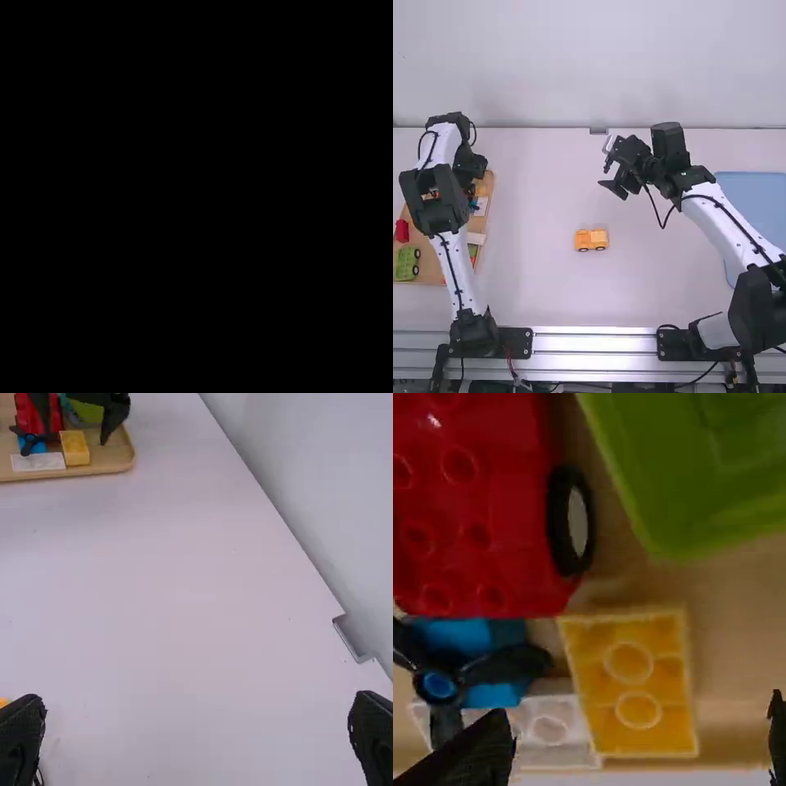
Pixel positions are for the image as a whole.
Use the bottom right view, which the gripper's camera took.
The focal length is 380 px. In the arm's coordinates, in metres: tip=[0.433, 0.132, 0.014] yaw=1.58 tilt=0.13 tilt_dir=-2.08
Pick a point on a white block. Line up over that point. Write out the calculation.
White block: pixel (552, 725)
Going straight down, the gripper lands at: (645, 696)
Error right in the image ≈ -0.033 m
Error up in the image ≈ -0.024 m
Image right, in the arm's axes = (cos(yaw), sin(yaw)) = (cos(1.58), sin(1.58)) = (-0.009, 1.000)
Image up, in the arm's axes = (-sin(yaw), cos(yaw)) = (-1.000, -0.009)
Move = error right · image right + error up · image up = -0.033 · (-0.009, 1.000) + (-0.024) · (-1.000, -0.009) = (0.024, -0.033) m
Goal = tip + move = (0.433, 0.132) + (0.024, -0.033) = (0.457, 0.099) m
Length of the move = √(0.024² + (-0.033)²) = 0.041 m
Already lined up (within 0.02 m)? 0.041 ≥ 0.02, so no
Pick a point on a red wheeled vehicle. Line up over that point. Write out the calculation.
Red wheeled vehicle: pixel (503, 524)
Going straight down, the gripper lands at: (645, 696)
Error right in the image ≈ -0.030 m
Error up in the image ≈ 0.050 m
Image right, in the arm's axes = (cos(yaw), sin(yaw)) = (cos(1.58), sin(1.58)) = (-0.009, 1.000)
Image up, in the arm's axes = (-sin(yaw), cos(yaw)) = (-1.000, -0.009)
Move = error right · image right + error up · image up = -0.030 · (-0.009, 1.000) + 0.050 · (-1.000, -0.009) = (-0.050, -0.030) m
Goal = tip + move = (0.433, 0.132) + (-0.050, -0.030) = (0.383, 0.102) m
Length of the move = √((-0.050)² + (-0.030)²) = 0.058 m
Already lined up (within 0.02 m)? 0.058 ≥ 0.02, so no
